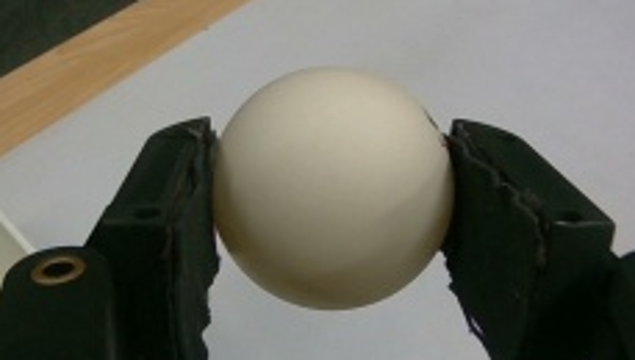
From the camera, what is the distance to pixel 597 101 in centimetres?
41.0

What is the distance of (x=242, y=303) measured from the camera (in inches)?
12.07

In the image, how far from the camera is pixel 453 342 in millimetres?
298

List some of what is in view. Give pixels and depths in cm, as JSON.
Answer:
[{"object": "cream-white ball", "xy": [331, 186], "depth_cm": 9.1}]

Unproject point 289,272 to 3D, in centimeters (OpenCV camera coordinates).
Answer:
(-0.4, 1.4, 9.3)

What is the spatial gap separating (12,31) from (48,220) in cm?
133.0

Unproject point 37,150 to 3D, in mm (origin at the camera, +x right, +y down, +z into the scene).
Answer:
(-178, -18, 369)

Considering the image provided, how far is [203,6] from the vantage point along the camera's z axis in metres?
0.507

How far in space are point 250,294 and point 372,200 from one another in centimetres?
23.0

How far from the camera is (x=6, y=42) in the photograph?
4.649 feet

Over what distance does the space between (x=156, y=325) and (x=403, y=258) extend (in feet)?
0.126

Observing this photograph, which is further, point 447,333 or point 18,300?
point 447,333

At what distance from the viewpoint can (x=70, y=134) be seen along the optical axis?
0.377 meters

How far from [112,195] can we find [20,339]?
0.994 ft

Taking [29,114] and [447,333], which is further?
[29,114]

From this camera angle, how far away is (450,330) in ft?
0.989

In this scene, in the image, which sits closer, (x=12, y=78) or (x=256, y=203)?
(x=256, y=203)

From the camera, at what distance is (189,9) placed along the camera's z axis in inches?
19.81
